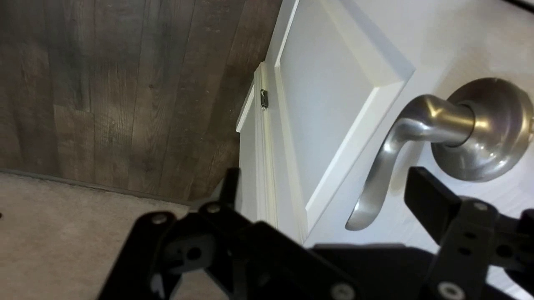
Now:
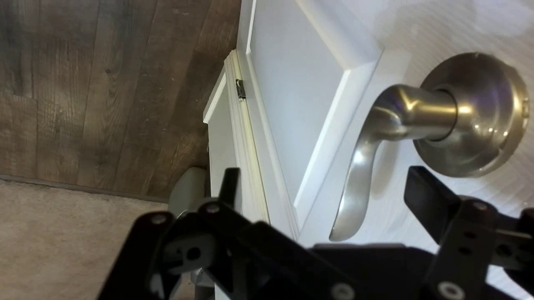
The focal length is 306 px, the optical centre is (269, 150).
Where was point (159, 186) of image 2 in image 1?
[199, 192]
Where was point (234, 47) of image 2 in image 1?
[263, 60]
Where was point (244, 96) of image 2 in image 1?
[267, 106]
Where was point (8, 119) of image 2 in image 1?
[71, 131]
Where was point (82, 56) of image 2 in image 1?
[129, 74]
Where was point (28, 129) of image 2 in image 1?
[87, 139]
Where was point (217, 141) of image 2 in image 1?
[245, 149]
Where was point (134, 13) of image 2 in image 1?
[172, 34]
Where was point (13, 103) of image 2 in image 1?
[75, 117]
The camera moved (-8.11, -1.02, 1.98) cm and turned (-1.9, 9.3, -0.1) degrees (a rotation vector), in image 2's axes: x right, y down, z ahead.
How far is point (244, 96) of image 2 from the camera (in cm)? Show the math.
In image 1: (267, 106)
Lens distortion: small
With the camera's turn undone = (267, 106) rotated by (1.9, -9.3, 0.1) degrees = (217, 95)
Parallax in x = 217 - 244 = -27 px
Pixels from centre = 217 - 269 = -52 px
Depth = (focal length * move right - pixels from centre * move ahead) / parallax = (306 * (-8.11) - (-52) * 1.98) / (-27) = (-2481.66 - (-102.96)) / (-27) = -2378.7 / (-27) = 88.1 cm
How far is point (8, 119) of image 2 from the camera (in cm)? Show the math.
In image 1: (71, 131)
Lens distortion: small
With the camera's turn undone = (71, 131) rotated by (1.9, -9.3, 0.1) degrees = (-9, 117)
Parallax in x = -9 - 8 = -17 px
Pixels from centre = -9 - 269 = -278 px
Depth = (focal length * move right - pixels from centre * move ahead) / parallax = (306 * (-8.11) - (-278) * 1.98) / (-17) = (-2481.66 - (-550.44)) / (-17) = -1931.22 / (-17) = 113.6 cm
